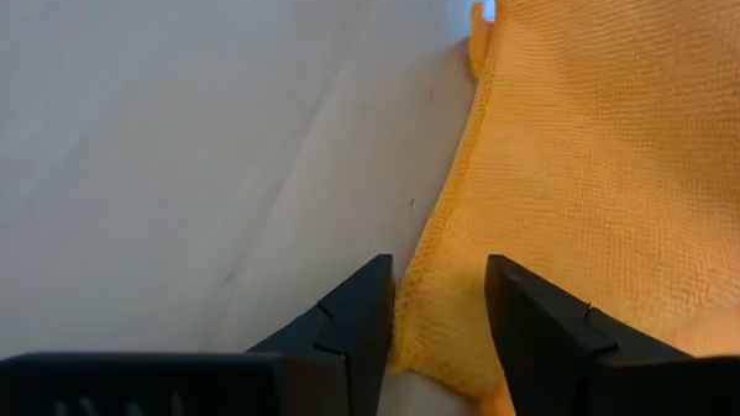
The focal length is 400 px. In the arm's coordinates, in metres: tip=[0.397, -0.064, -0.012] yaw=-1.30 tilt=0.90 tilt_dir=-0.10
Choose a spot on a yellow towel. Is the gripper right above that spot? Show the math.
Yellow towel: at (619, 184)
Going straight down, the gripper lands at: (435, 277)
Gap right in the image ≈ 0.050 m
Gap up in the image ≈ 0.027 m
Image right, in the arm's axes = (cos(yaw), sin(yaw)) = (cos(-1.30), sin(-1.30)) = (0.267, -0.964)
Image up, in the arm's axes = (-sin(yaw), cos(yaw)) = (0.964, 0.267)
Move = gap right × image right + gap up × image up = 0.050 × (0.267, -0.964) + 0.027 × (0.964, 0.267) = (0.039, -0.041) m
Target = tip + move = (0.397, -0.064) + (0.039, -0.041) = (0.436, -0.105) m
Distance to move = √(0.039² + (-0.041)²) = 0.057 m
Lined up (within 0.02 m)? 0.057 ≥ 0.02, so no
